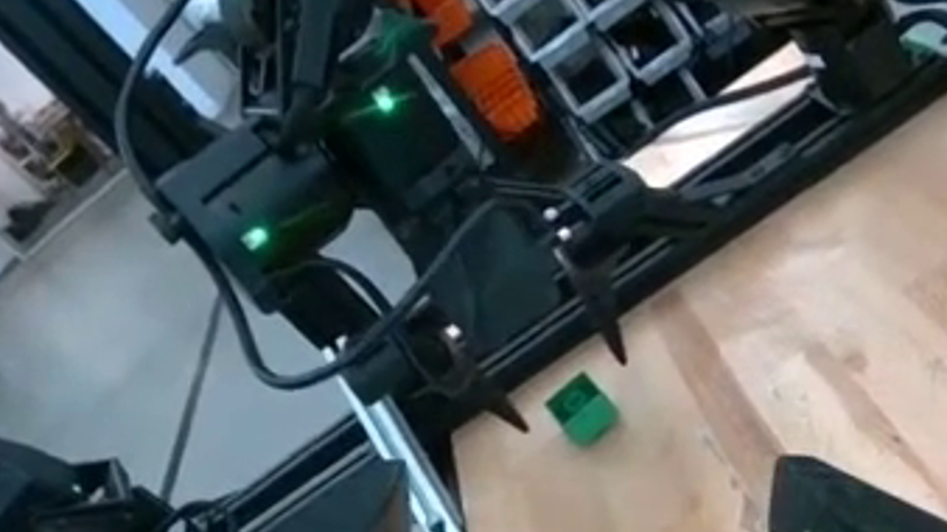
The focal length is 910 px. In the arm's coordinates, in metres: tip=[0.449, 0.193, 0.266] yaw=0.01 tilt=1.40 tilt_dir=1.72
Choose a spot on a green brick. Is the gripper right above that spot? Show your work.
Green brick: pixel (586, 413)
Where the gripper would land: below the image
Error right in the image ≈ -0.124 m
Error up in the image ≈ 0.328 m
Image right, in the arm's axes = (cos(yaw), sin(yaw)) = (cos(0.01), sin(0.01)) = (1.000, 0.010)
Image up, in the arm's axes = (-sin(yaw), cos(yaw)) = (-0.010, 1.000)
Move = error right · image right + error up · image up = -0.124 · (1.000, 0.010) + 0.328 · (-0.010, 1.000) = (-0.127, 0.327) m
Target = tip + move = (0.449, 0.193) + (-0.127, 0.327) = (0.322, 0.520) m
Length of the move = √((-0.127)² + 0.327²) = 0.351 m
Lined up (within 0.02 m)? 0.351 ≥ 0.02, so no
